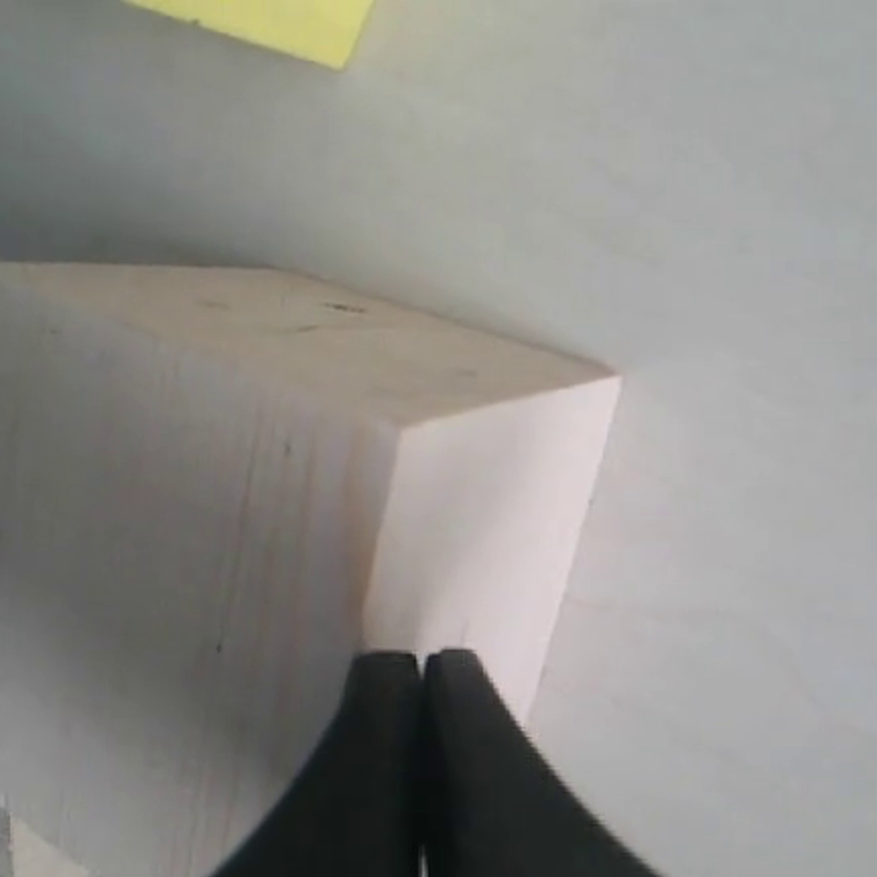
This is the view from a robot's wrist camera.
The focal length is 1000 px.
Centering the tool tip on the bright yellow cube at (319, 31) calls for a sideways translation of 1.7 centimetres to the left.
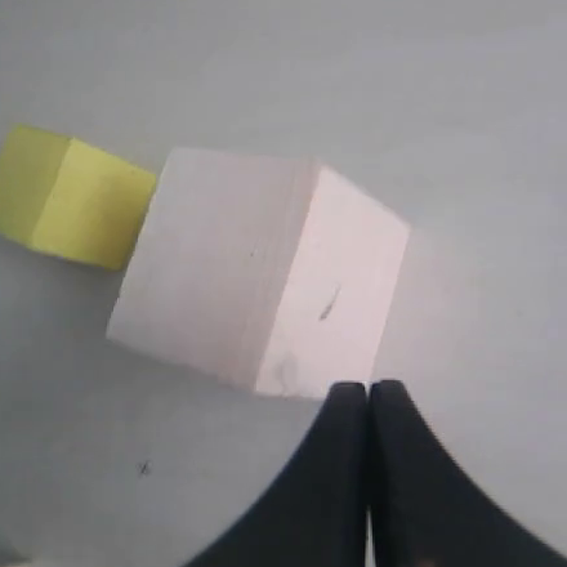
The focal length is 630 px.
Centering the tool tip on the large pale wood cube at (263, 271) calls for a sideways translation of 3.4 centimetres to the left.
